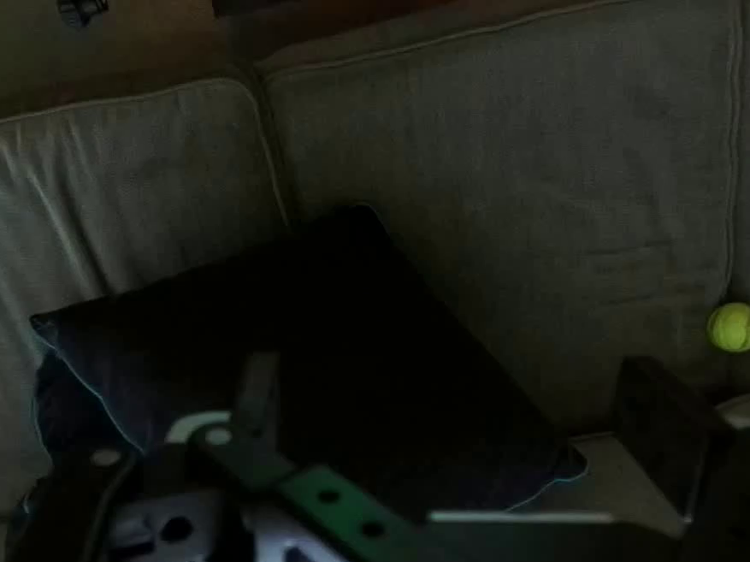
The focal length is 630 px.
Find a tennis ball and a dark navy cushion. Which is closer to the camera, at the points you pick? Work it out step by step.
Tennis ball: pixel (735, 327), depth ≈ 78.4 cm
Dark navy cushion: pixel (322, 343), depth ≈ 63.3 cm
Comparison: 63.3 < 78.4
Answer: dark navy cushion
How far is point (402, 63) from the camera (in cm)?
73.8
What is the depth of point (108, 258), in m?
0.83
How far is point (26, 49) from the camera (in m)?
1.05
